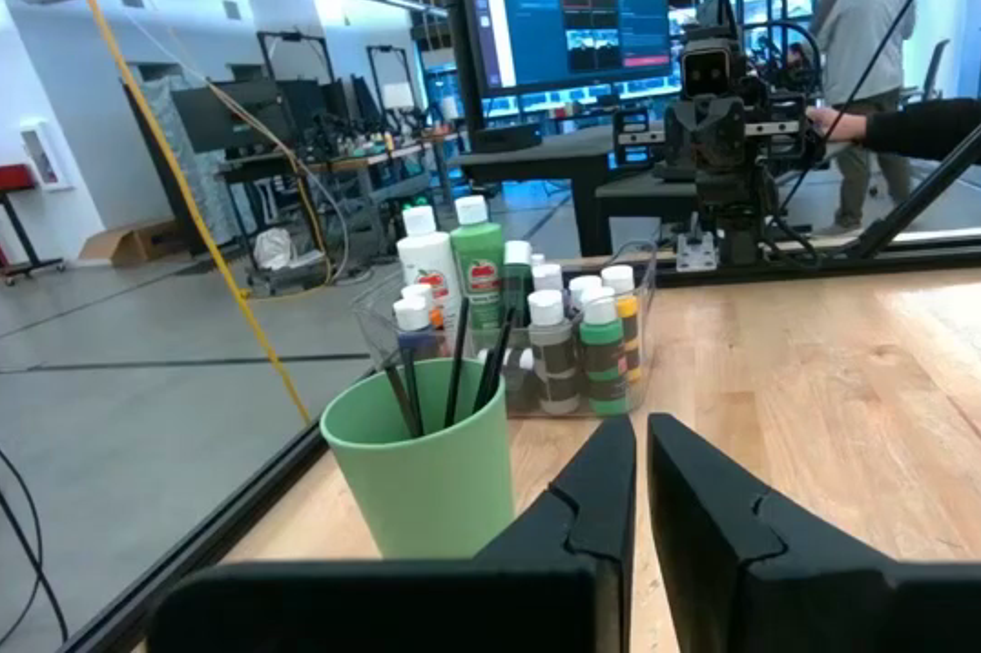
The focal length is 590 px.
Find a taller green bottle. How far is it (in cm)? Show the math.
Position in the image: (478, 241)
Edge pixels: (458, 274), (503, 264)
Apparent size = √((503 - 458)² + (274 - 264)²) = 46 px
Real size ≈ 4.2 cm
Depth = focal length · real size / apparent size = 590 · 4.2 / 46 = 53.9 cm
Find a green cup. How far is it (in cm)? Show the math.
Position in the image: (431, 480)
Edge pixels: (340, 466), (508, 454)
Apparent size = √((508 - 340)² + (466 - 454)²) = 168 px
Real size ≈ 7.5 cm
Depth = focal length · real size / apparent size = 590 · 7.5 / 168 = 26.3 cm
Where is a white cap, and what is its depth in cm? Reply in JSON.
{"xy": [547, 314], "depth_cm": 45.5}
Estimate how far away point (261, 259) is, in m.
4.27
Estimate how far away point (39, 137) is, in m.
4.91
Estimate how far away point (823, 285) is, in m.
0.68
